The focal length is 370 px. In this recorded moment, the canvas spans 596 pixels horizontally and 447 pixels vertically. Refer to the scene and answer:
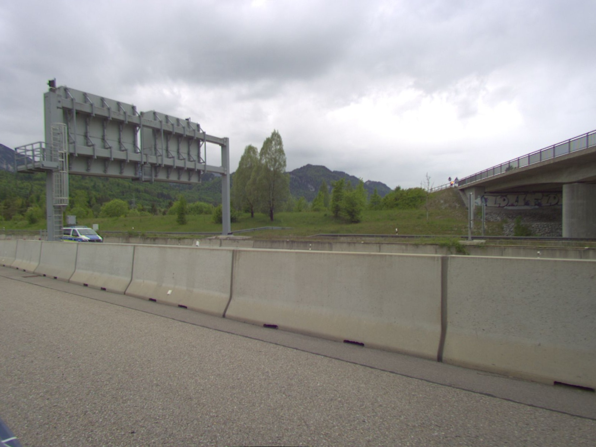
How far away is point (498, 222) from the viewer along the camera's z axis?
47.3 meters

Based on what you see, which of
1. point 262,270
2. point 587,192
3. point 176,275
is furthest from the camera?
point 587,192

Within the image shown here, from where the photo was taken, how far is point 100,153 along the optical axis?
875 inches

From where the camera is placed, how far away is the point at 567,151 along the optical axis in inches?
1341

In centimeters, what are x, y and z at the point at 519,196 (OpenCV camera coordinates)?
(3289, -396, 5771)

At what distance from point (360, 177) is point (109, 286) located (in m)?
66.0

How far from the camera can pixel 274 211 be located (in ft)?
198

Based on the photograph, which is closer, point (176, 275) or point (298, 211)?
point (176, 275)

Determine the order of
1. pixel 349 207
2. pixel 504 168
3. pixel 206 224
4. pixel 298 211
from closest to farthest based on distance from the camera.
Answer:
pixel 504 168, pixel 349 207, pixel 206 224, pixel 298 211

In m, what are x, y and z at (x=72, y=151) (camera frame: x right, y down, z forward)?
(-13.08, -4.06, 20.70)

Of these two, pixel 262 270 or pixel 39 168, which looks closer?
pixel 262 270

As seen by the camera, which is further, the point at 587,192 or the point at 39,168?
the point at 587,192

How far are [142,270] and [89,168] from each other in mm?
17384

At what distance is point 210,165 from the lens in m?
30.9

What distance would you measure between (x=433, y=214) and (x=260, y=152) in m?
29.4

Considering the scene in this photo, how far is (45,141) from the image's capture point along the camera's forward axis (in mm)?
19839

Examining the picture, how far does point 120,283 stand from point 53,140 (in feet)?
51.3

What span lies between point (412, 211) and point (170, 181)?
44884mm

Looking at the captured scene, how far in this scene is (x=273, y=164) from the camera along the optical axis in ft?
194

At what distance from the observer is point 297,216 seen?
222ft

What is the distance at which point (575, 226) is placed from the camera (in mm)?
36072

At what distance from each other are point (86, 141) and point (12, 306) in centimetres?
1802

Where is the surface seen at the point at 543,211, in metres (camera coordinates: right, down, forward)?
(34.48, -1.70, 54.91)
